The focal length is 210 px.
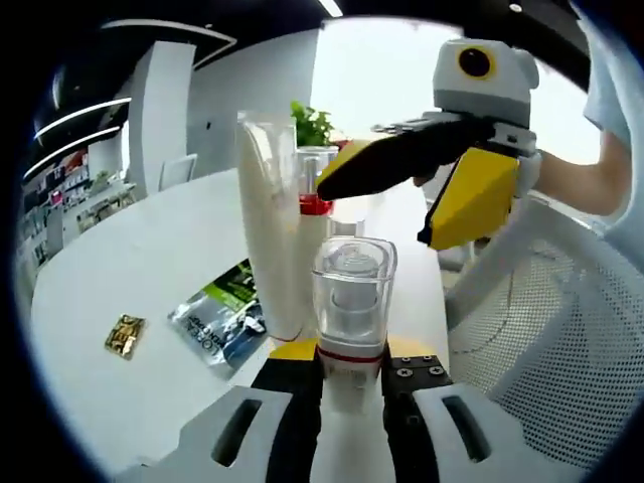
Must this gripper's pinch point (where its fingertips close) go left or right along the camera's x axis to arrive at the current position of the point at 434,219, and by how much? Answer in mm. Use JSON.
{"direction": "right", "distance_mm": 25}

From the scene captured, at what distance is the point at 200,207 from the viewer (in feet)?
1.670

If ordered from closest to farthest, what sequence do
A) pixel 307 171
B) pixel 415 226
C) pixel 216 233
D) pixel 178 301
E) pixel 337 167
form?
pixel 337 167 → pixel 307 171 → pixel 178 301 → pixel 216 233 → pixel 415 226

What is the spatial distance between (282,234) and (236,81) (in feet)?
10.234

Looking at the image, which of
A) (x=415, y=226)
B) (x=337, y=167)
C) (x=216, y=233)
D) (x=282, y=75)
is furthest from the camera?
(x=282, y=75)

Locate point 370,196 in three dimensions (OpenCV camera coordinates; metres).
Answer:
(0.085, -0.157, 0.644)

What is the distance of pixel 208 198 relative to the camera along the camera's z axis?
0.587 metres

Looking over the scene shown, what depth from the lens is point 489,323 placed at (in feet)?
0.584

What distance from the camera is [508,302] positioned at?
16.7cm

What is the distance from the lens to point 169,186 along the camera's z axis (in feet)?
2.812

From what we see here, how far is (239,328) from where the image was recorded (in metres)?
0.186

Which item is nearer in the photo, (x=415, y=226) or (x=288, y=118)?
(x=288, y=118)

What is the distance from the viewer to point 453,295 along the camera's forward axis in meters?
0.240

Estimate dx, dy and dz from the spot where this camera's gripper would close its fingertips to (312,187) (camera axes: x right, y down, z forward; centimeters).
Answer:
(-1.9, -9.3, 2.2)

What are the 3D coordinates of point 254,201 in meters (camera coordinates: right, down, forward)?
(-0.042, -0.021, 0.092)

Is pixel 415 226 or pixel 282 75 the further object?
pixel 282 75

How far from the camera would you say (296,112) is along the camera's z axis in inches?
36.28

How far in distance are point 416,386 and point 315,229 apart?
118mm

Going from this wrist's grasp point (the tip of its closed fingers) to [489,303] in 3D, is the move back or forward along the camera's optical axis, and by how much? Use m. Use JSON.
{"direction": "forward", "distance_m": 0.068}

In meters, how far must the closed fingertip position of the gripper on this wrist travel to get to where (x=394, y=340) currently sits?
0.039

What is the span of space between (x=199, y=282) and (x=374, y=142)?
0.279 m

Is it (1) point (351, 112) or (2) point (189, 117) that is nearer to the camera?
(1) point (351, 112)

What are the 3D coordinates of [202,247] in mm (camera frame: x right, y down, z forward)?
(-252, -1, 322)

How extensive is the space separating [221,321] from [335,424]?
0.151 metres

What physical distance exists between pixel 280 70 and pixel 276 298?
2.794 metres

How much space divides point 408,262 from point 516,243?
173mm

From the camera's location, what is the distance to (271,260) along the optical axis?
0.113 m
